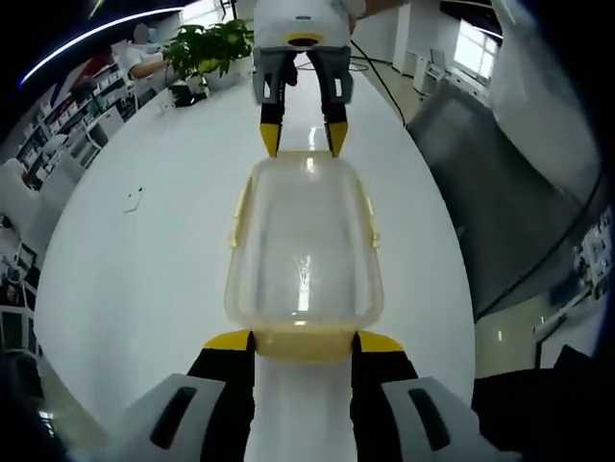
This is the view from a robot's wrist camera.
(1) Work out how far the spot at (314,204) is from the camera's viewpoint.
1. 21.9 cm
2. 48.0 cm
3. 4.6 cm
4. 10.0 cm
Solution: 1. 21.9 cm
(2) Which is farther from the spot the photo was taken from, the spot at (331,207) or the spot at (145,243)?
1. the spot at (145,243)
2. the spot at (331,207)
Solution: 1. the spot at (145,243)
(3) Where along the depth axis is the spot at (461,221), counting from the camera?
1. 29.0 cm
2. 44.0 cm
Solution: 1. 29.0 cm
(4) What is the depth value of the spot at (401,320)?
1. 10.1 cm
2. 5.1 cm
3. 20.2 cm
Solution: 3. 20.2 cm
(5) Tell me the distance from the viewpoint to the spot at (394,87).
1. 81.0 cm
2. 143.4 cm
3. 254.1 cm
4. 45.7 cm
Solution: 3. 254.1 cm
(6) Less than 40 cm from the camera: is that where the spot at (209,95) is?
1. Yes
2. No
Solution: 2. No
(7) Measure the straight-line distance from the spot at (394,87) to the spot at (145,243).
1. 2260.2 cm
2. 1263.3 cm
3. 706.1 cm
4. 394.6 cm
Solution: 4. 394.6 cm
